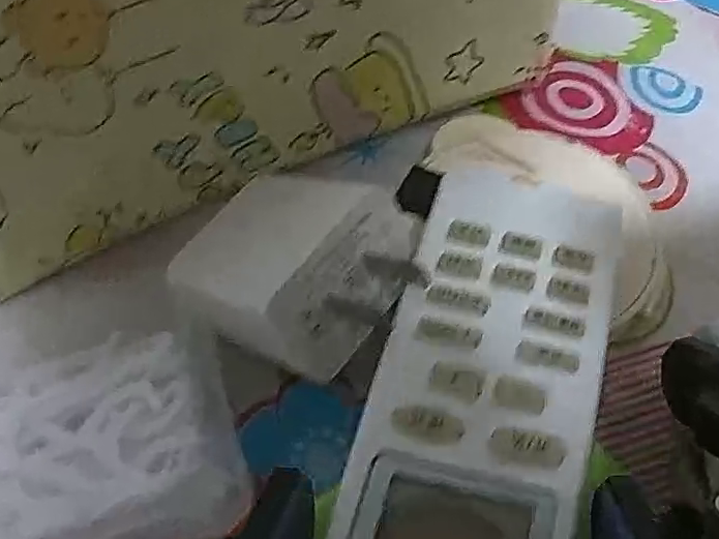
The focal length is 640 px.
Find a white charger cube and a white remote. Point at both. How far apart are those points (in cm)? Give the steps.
White charger cube: at (287, 246), depth ≈ 13.6 cm
White remote: at (466, 480), depth ≈ 11.0 cm
Offset across the image ≈ 5.9 cm
Depth offset = 13.6 − 11.0 = 2.6 cm
Total distance = √(offset across the image² + depth offset²) = √(5.9² + 2.6²) = 6.4 cm
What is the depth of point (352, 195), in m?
0.139
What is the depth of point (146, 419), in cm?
13.3
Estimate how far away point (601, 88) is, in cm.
21.7
